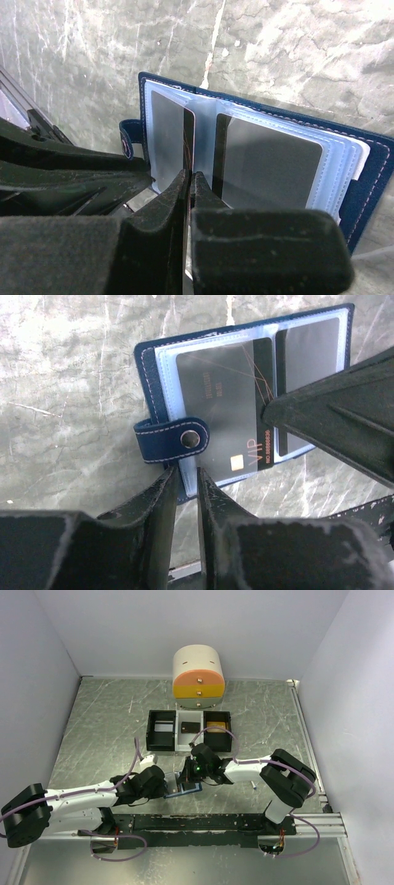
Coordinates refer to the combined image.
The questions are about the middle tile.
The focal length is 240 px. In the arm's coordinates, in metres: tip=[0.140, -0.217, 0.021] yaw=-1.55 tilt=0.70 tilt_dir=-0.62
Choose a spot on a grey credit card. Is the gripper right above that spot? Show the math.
Grey credit card: at (221, 405)
Where the gripper would land: (192, 469)
Offset right in the picture ≈ 0.015 m
Offset up in the picture ≈ 0.041 m
Picture right, in the arm's axes = (cos(yaw), sin(yaw)) = (cos(-1.55), sin(-1.55)) = (0.021, -1.000)
Picture up, in the arm's axes = (-sin(yaw), cos(yaw)) = (1.000, 0.021)
Move = offset right × picture right + offset up × picture up = 0.015 × (0.021, -1.000) + 0.041 × (1.000, 0.021) = (0.041, -0.014) m
Goal = tip + move = (0.140, -0.217) + (0.041, -0.014) = (0.181, -0.231) m
Length of the move = √(0.041² + (-0.014)²) = 0.043 m
Lined up (within 0.02 m)? 0.043 ≥ 0.02, so no
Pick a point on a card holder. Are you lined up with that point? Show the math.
Card holder: at (147, 375)
Where the gripper would land: (192, 469)
Offset right in the picture ≈ -0.026 m
Offset up in the picture ≈ 0.060 m
Picture right, in the arm's axes = (cos(yaw), sin(yaw)) = (cos(-1.55), sin(-1.55)) = (0.021, -1.000)
Picture up, in the arm's axes = (-sin(yaw), cos(yaw)) = (1.000, 0.021)
Move = offset right × picture right + offset up × picture up = -0.026 × (0.021, -1.000) + 0.060 × (1.000, 0.021) = (0.059, 0.027) m
Goal = tip + move = (0.140, -0.217) + (0.059, 0.027) = (0.199, -0.190) m
Length of the move = √(0.059² + 0.027²) = 0.065 m
Lined up (within 0.02 m)? 0.065 ≥ 0.02, so no
